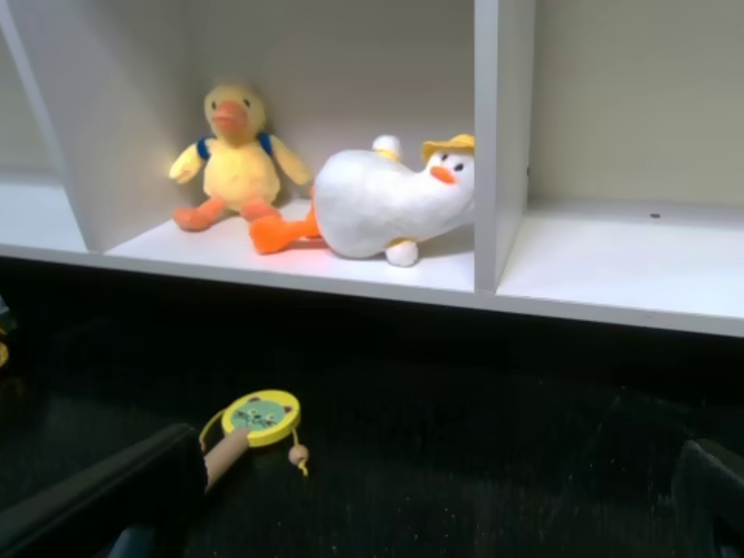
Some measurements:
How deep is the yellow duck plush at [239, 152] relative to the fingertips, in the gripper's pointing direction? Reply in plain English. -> Estimated 36.7 cm.
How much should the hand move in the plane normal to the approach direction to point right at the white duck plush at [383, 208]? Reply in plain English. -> In the tool frame, pointing the fingers straight at the white duck plush at [383, 208] calls for a shift of 4.6 cm to the left and 4.3 cm down.
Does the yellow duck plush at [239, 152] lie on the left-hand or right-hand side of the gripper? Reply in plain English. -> From what I can see, left.
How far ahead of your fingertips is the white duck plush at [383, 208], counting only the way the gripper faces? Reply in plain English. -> The white duck plush at [383, 208]: 25.0 cm.
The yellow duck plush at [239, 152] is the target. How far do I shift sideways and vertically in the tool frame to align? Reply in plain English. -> Shift 18.7 cm to the left and 3.5 cm down.
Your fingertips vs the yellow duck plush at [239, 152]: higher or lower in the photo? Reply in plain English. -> In the photo, the fingertips appear lower than the yellow duck plush at [239, 152].
